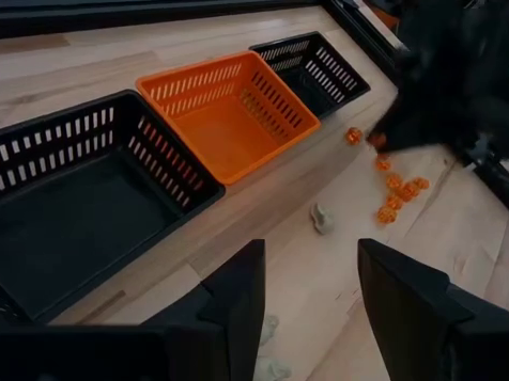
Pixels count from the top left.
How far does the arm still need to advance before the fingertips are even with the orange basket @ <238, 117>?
304mm
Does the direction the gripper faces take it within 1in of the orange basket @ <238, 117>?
no
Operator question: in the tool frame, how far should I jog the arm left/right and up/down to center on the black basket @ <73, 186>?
left: 175mm, down: 29mm
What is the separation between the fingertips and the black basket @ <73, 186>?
235mm
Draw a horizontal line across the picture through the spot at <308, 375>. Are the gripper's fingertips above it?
yes
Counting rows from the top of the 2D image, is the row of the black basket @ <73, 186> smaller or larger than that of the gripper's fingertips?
smaller
